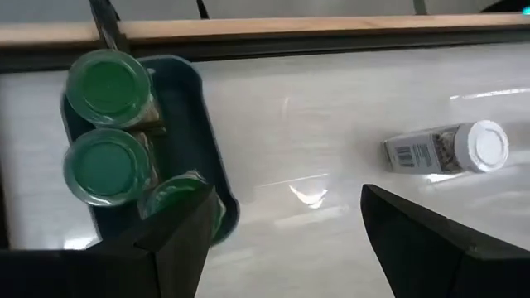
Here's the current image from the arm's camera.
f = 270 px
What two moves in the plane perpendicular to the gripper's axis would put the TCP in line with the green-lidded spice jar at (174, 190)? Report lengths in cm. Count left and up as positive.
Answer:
(6.6, -2.1)
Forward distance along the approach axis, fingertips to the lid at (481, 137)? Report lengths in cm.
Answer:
11.4
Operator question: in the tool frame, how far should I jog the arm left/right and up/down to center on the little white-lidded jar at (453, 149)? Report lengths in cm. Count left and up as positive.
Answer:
(-15.3, -2.2)
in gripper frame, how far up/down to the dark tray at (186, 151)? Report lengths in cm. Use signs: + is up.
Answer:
-3.6
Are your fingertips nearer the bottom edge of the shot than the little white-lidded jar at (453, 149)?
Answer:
yep
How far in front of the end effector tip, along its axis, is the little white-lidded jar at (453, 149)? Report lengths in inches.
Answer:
4.9
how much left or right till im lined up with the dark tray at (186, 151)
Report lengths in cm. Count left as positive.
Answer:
9.0
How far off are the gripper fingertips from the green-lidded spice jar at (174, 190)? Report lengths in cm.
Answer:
8.3
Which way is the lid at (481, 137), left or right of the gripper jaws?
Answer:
right
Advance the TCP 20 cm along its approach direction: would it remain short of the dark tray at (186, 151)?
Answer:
nope
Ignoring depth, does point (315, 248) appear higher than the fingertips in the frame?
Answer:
nope
